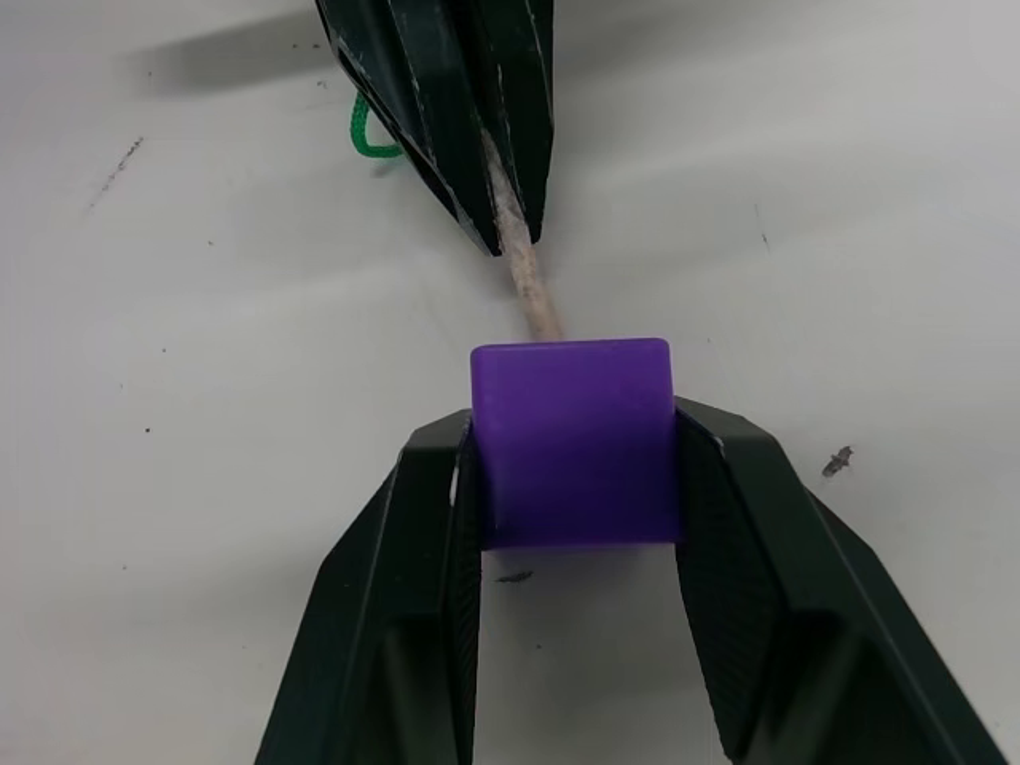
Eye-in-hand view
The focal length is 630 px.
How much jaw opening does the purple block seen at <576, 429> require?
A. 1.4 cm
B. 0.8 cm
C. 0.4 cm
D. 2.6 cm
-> D.
